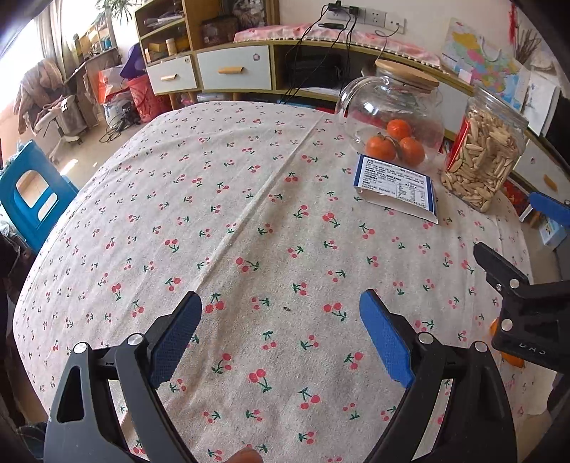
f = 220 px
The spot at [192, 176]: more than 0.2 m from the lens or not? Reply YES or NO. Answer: YES
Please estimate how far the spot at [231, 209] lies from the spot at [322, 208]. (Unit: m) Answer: 0.090
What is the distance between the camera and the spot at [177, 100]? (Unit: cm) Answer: 99.6
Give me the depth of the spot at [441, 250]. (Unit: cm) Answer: 17.8
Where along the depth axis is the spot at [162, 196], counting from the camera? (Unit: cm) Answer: 23.0
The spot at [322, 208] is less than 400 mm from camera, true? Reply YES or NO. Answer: YES
